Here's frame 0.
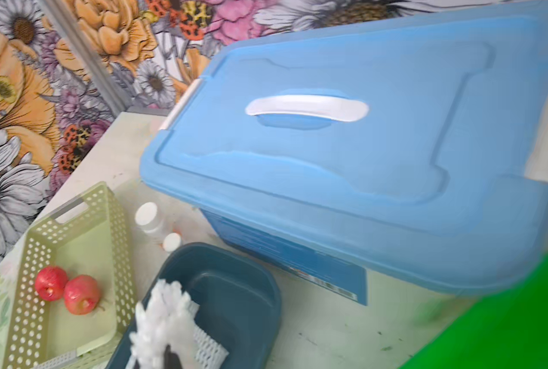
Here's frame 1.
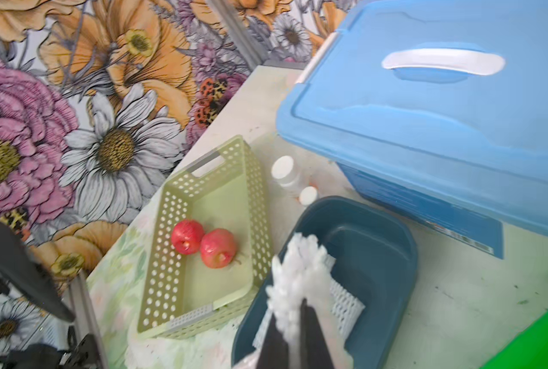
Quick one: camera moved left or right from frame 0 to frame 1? left
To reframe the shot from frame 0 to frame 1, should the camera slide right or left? left
